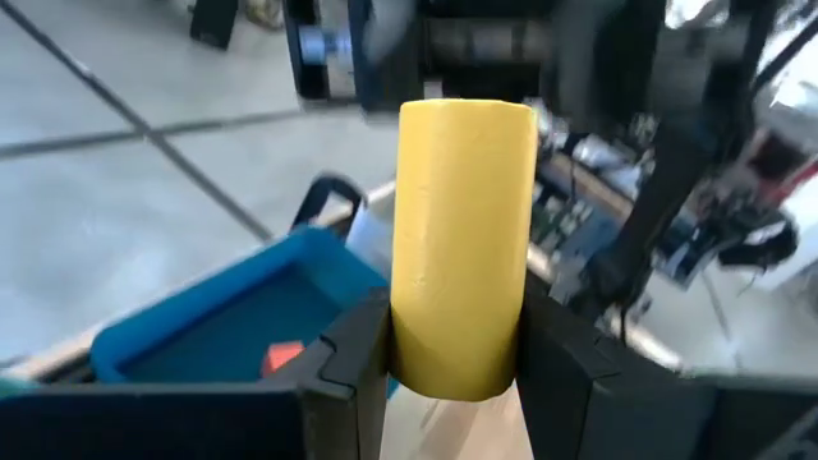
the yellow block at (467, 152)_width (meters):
0.028
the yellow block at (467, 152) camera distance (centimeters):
7.8
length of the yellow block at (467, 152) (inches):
2.4
